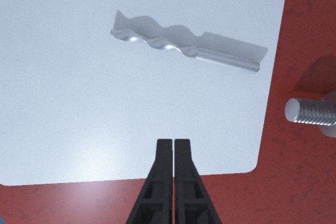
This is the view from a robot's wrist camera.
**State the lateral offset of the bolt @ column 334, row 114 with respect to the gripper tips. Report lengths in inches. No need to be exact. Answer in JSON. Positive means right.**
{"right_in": 5}

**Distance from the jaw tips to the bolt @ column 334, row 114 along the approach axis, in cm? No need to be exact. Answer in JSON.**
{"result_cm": 7}

